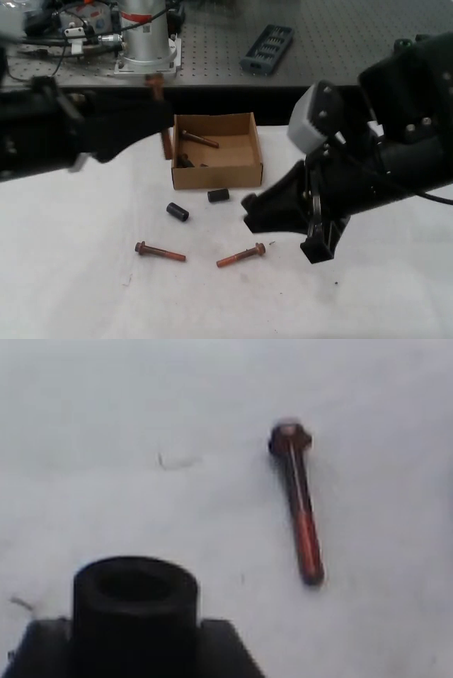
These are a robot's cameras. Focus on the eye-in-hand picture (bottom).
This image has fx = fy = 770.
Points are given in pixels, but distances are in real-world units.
Now find how far point (320,456) is from point (260,665). No need to be exact. 4 inches
Now find how far point (41,351) is from point (107,647). No need to be exact. 12 inches
Now find how far point (107,637) is from point (248,594). No need to be exact. 9 inches
How far does point (260,665) lie from the point of view of this shot? No need to be exact. 12 inches
Depth of point (320,456) from the viewer? No need to be exact. 14 inches
So how much further back is point (304,374) than point (107,647), then? No need to be exact. 11 inches
